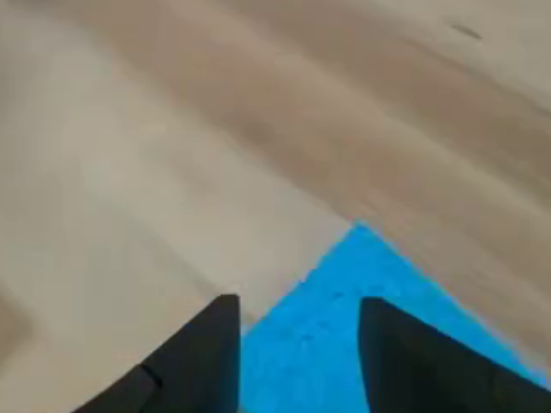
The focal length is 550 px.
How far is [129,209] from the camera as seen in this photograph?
0.606ft

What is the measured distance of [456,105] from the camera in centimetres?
20.9

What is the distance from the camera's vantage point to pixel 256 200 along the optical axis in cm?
18.5

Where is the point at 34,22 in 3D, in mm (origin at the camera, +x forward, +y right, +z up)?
(225, -101, 77)

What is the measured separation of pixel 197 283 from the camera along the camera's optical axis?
17.3 centimetres

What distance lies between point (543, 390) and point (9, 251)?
0.167 m

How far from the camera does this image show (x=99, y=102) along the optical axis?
0.671ft

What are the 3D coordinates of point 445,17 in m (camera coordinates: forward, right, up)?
(0.222, 0.066, 0.074)

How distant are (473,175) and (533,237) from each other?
32 millimetres

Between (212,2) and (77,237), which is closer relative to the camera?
(77,237)

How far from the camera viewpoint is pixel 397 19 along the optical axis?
0.719 feet

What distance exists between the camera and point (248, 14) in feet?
0.716

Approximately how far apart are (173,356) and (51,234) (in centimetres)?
12.4

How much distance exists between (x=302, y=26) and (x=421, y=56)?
0.047 m

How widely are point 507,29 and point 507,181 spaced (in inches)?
2.53

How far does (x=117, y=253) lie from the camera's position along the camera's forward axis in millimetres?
178

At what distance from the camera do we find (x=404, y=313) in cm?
9.6

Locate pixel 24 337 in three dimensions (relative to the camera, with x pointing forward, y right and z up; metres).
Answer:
(0.167, -0.080, -0.042)

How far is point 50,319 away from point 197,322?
10.1 cm

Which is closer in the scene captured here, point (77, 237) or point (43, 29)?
point (77, 237)
